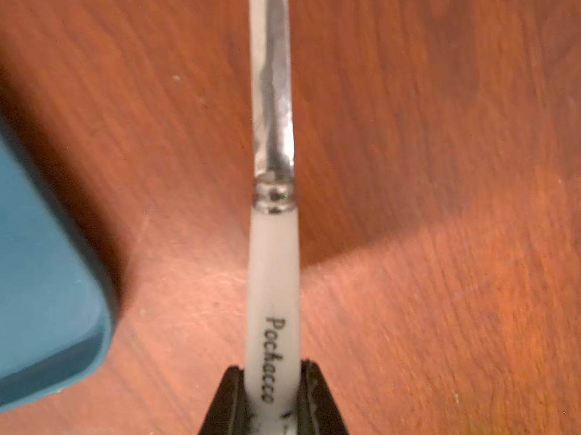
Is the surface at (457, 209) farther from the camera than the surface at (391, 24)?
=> Yes
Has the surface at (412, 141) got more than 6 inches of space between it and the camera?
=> No
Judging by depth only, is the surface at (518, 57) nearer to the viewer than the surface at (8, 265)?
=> Yes
